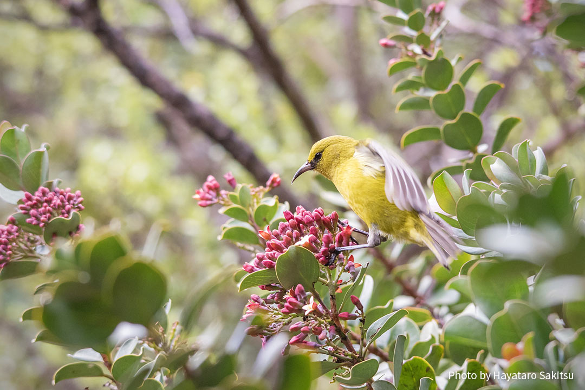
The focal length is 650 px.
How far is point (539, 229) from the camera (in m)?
0.223
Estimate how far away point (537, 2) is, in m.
0.468
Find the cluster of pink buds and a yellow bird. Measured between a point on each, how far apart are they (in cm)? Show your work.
Cluster of pink buds: at (304, 236), depth ~ 30.5 cm
Yellow bird: at (381, 194), depth ~ 39.0 cm
Gap in the image plane ~ 5.2 cm
Depth gap = 39.0 - 30.5 = 8.5 cm
Distance = sqrt(gap in the image plane**2 + depth gap**2) = sqrt(5.2**2 + 8.5**2) = 10.0 cm
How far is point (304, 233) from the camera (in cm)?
30.7
